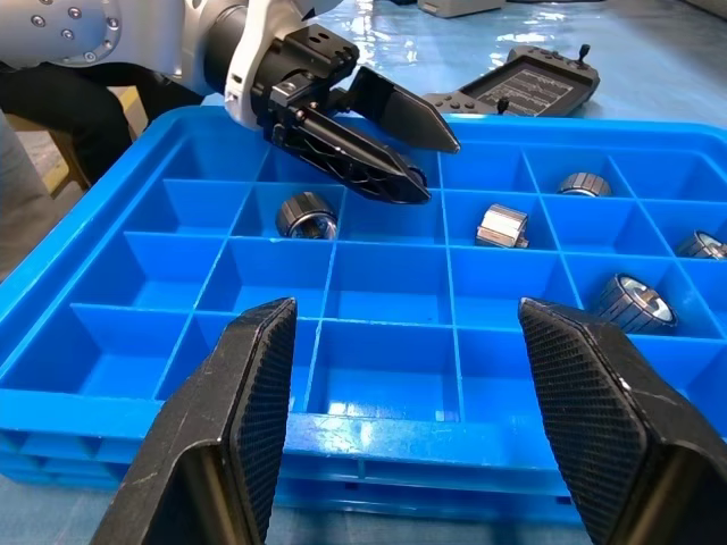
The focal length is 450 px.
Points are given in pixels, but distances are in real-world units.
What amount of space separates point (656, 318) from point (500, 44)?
496 millimetres

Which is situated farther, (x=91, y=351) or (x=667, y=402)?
(x=91, y=351)

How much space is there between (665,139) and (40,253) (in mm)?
318

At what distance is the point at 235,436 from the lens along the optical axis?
6.1cm

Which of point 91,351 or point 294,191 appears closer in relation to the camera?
point 91,351

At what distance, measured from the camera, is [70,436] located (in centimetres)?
13.8

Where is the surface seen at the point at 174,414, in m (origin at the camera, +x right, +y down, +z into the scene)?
(-0.027, 0.020, 0.065)

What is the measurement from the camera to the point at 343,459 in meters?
0.130

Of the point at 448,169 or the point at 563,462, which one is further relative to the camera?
the point at 448,169

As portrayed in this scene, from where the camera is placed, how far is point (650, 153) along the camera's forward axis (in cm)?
25.2

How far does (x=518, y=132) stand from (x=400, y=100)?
7.1 cm

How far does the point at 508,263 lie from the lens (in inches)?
8.39

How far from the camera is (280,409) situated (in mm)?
82

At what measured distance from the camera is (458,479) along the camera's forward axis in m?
0.127

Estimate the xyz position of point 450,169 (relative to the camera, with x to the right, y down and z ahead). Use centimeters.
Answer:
(5.5, -6.4, 26.7)

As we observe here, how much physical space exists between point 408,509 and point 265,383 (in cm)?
10.5

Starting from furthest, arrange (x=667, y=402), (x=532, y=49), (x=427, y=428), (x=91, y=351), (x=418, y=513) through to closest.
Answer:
1. (x=532, y=49)
2. (x=91, y=351)
3. (x=418, y=513)
4. (x=427, y=428)
5. (x=667, y=402)

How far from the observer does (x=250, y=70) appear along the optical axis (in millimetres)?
197

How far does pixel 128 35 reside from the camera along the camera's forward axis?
0.208 m

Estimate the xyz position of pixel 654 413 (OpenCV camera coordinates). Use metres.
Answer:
(0.041, 0.019, 0.062)

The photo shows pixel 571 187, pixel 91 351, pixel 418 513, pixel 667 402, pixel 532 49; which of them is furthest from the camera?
pixel 532 49

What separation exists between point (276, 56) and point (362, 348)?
13.7 centimetres

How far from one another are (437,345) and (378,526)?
0.071m
